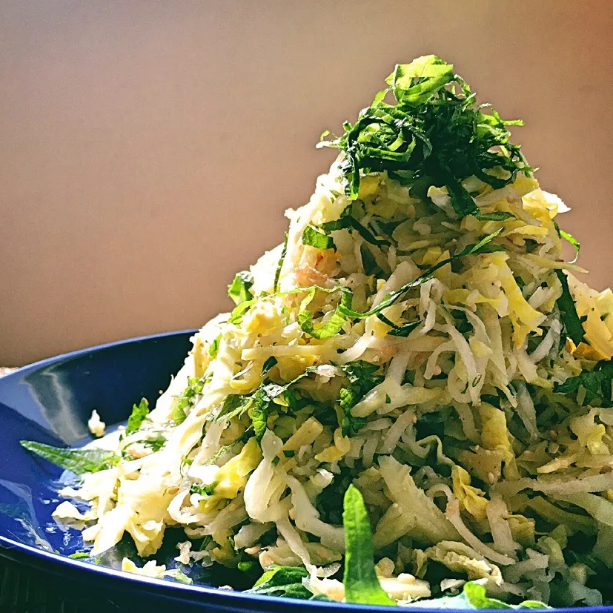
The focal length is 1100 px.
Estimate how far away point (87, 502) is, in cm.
37.0
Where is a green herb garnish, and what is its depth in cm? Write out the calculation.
Location: (431, 136)
Endpoints: (345, 123), (528, 164)
Apparent span = sqrt((528 - 345)**2 + (164 - 123)**2) = 188 px
Real span ~ 5.4 cm
Depth = focal length * real span / apparent span = 1100 * 5.4 / 188 = 31.6 cm
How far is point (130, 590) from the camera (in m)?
0.250
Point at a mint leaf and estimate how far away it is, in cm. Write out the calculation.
Location: (474, 601)
Endpoints: (409, 602), (547, 605)
Apparent span = sqrt((547 - 409)**2 + (605 - 602)**2) = 138 px
Real span ~ 3.2 cm
Depth = focal length * real span / apparent span = 1100 * 3.2 / 138 = 25.5 cm
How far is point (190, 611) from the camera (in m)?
0.247
